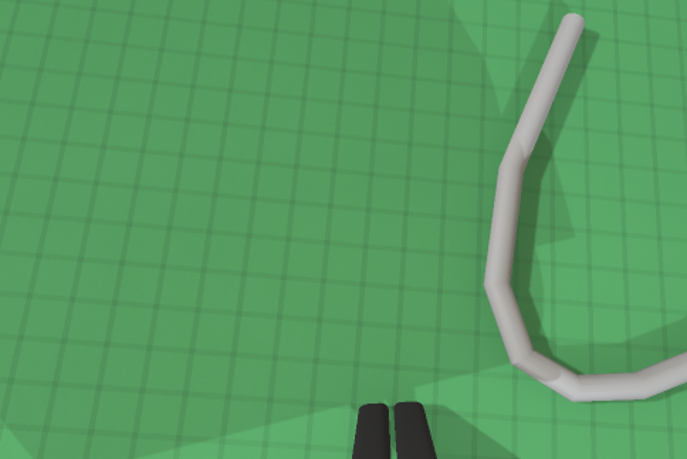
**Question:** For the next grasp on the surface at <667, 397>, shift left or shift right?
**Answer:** right

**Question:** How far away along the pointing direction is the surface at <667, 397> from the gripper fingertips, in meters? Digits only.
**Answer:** 0.008

